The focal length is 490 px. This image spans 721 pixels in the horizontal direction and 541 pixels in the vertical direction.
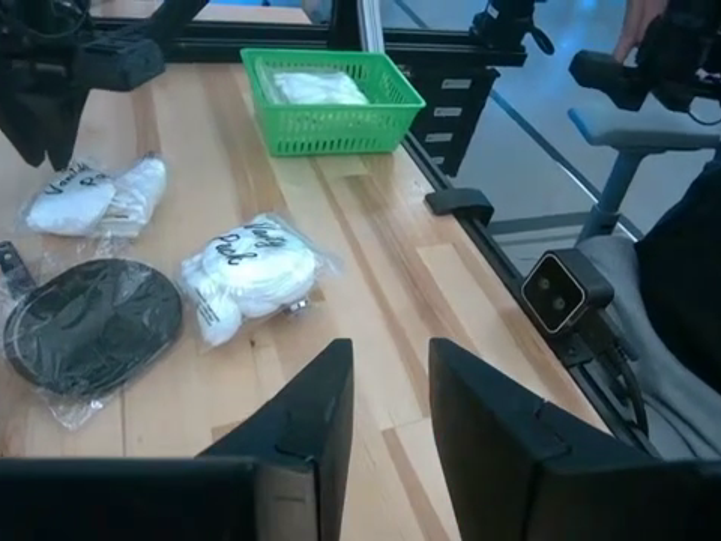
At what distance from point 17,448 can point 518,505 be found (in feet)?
0.860

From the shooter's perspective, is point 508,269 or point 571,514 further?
point 508,269

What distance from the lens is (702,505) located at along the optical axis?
36 millimetres

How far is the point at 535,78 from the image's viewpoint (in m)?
2.948

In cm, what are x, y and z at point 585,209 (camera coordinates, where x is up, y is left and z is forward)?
(25.1, -92.6, 201.6)

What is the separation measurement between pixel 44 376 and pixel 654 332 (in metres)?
0.663

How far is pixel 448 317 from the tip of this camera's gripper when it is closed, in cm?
24.2

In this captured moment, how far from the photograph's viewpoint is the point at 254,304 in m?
0.285

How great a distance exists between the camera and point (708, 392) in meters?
0.598

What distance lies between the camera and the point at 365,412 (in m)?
0.283

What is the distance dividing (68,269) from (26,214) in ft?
0.180

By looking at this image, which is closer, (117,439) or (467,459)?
(467,459)

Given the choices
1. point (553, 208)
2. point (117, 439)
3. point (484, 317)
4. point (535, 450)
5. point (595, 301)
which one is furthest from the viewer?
point (553, 208)

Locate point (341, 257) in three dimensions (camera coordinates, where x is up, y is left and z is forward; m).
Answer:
(0.010, 0.014, 0.370)

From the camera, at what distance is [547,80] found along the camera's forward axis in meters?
2.961

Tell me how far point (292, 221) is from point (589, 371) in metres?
0.244

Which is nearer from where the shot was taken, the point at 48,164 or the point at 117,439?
the point at 117,439

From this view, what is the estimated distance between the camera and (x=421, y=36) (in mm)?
663

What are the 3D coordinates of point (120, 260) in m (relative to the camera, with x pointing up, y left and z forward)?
(0.006, 0.152, 0.306)

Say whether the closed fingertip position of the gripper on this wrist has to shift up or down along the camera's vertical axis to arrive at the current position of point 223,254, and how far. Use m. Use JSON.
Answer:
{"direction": "up", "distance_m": 0.030}

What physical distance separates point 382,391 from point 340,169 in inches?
9.09

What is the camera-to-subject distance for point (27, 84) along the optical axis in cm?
29.3

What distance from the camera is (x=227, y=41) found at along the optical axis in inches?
22.07

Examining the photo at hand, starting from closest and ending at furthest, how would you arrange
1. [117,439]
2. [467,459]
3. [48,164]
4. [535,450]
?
[535,450]
[467,459]
[117,439]
[48,164]

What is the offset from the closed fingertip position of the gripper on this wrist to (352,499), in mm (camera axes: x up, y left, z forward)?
(-97, 13, 137)

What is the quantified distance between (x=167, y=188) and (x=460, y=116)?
1.553 ft

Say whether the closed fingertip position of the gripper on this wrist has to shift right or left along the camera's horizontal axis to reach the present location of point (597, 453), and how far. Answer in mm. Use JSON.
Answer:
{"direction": "right", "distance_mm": 21}
